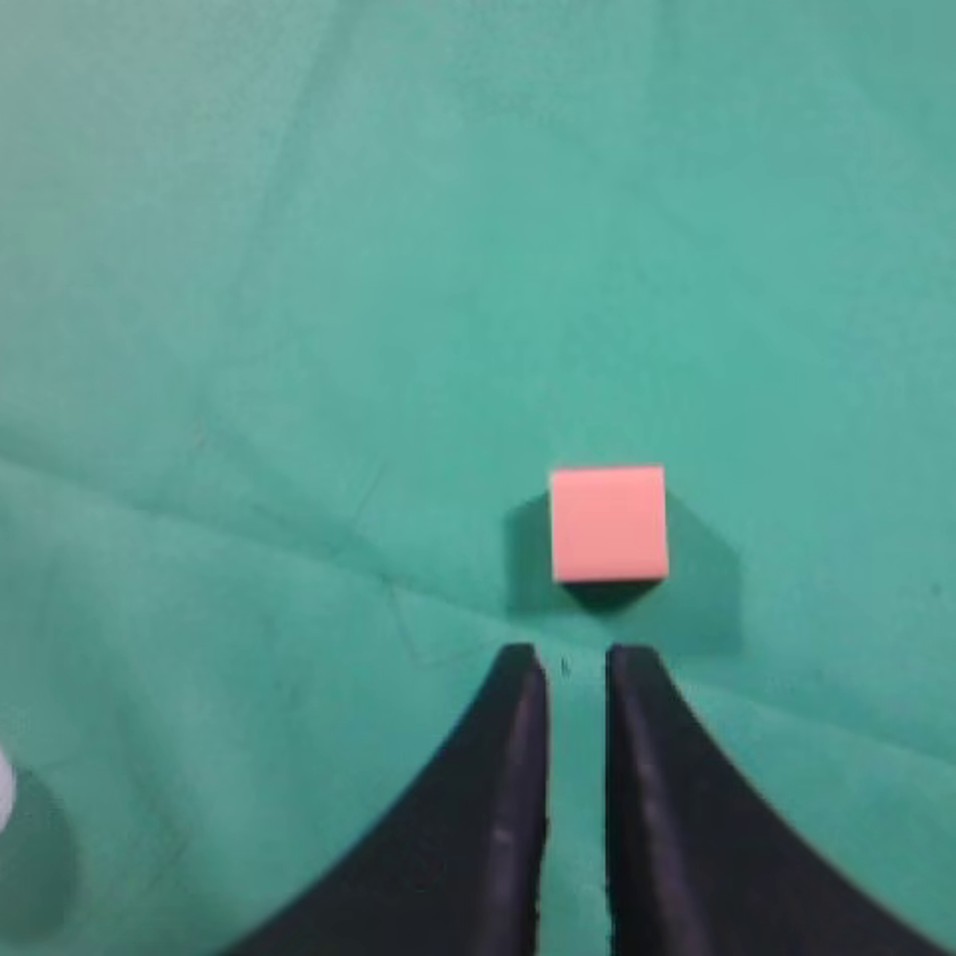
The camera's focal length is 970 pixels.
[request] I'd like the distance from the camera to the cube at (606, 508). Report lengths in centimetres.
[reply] 26.1
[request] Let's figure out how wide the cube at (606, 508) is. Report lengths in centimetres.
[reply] 3.0
